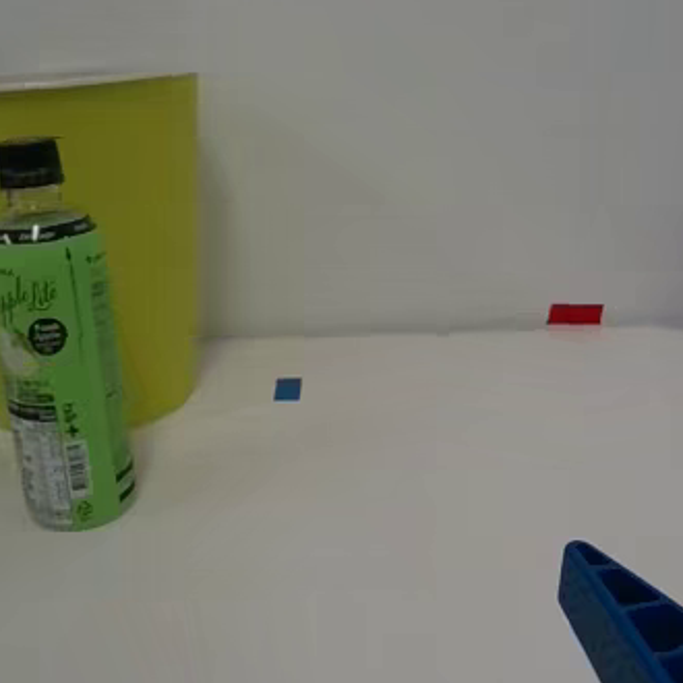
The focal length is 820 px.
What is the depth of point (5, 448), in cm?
53.9
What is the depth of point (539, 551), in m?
0.411
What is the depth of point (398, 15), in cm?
59.5
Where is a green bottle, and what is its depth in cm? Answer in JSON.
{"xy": [44, 276], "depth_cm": 38.9}
